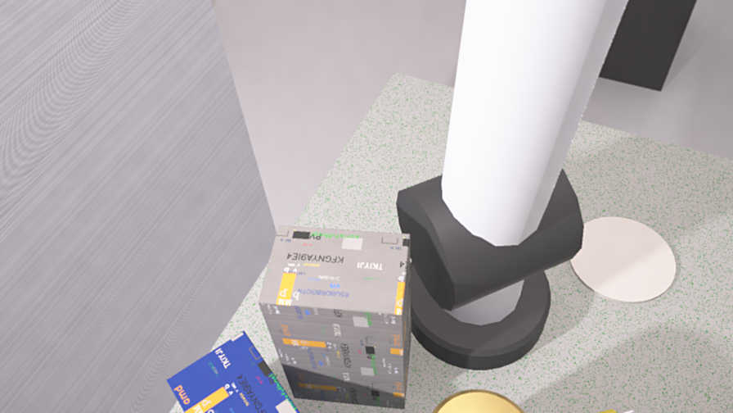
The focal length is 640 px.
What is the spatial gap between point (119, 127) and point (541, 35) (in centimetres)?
62.8

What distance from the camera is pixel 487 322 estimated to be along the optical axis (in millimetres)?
541

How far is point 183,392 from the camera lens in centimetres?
47.7

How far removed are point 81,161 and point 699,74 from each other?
1923mm

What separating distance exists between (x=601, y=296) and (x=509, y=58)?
355 millimetres

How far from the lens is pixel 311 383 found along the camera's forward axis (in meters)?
0.517

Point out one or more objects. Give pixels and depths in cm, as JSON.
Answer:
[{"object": "box", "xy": [340, 314], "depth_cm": 42.0}, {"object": "coaster", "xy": [623, 260], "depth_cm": 61.0}]

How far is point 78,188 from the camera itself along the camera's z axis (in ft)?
2.477

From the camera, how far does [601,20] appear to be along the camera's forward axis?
0.287m

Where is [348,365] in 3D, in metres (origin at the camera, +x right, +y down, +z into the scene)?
(-0.014, 0.120, 0.482)

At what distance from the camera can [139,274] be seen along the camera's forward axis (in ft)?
3.003

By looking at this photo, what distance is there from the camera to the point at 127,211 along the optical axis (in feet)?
2.786

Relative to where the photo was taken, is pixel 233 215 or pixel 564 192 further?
pixel 233 215

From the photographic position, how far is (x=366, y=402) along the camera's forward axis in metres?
0.535

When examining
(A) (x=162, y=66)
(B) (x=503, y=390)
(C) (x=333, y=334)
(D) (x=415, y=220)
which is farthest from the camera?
(A) (x=162, y=66)

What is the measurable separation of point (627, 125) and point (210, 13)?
1429mm

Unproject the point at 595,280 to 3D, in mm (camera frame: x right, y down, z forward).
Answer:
(214, 69, 599)

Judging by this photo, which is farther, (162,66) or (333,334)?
(162,66)
